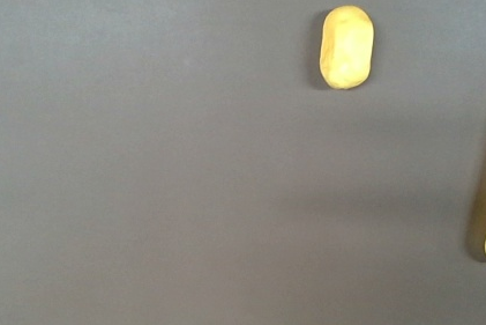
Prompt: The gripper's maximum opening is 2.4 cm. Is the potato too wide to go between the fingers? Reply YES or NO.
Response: YES

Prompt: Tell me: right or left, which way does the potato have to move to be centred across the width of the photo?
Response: Left

